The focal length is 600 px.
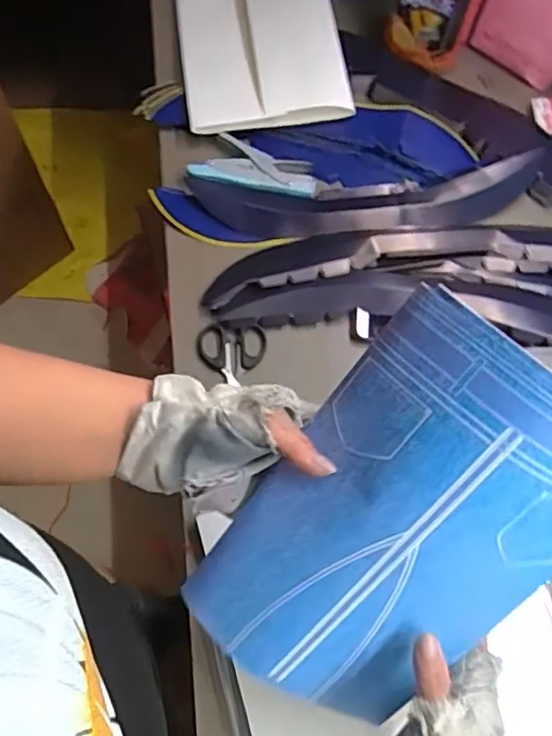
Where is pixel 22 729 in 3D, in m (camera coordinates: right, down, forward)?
(-0.081, 0.116, 0.179)

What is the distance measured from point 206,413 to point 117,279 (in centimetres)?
130.3

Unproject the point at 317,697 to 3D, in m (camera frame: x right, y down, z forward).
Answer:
(0.030, 0.241, 0.421)

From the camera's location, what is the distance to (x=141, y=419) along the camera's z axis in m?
0.379

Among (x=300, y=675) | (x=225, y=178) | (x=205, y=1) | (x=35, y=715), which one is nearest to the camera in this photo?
(x=35, y=715)

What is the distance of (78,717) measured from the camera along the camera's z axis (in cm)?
19.8

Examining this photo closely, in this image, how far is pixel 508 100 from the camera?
84.8 centimetres

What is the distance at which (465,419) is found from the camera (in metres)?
0.343

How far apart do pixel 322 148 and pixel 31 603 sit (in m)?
0.704

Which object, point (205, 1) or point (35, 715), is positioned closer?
point (35, 715)

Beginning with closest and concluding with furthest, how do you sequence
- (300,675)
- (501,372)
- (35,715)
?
(35,715) < (501,372) < (300,675)

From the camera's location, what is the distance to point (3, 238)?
1.337 m

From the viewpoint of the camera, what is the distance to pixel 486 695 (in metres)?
0.403

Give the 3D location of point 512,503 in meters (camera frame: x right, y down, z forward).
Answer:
(0.139, 0.081, 0.354)

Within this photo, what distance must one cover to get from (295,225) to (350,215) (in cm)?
6.6

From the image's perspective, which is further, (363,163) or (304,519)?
(363,163)

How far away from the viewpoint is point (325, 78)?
108.5 centimetres

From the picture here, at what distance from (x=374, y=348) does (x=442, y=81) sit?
0.643 meters

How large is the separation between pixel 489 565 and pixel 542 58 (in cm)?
72.3

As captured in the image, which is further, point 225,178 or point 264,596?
point 225,178

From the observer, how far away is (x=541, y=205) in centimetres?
77.6

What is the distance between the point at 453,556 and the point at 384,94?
663 millimetres

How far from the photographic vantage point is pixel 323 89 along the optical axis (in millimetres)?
1095
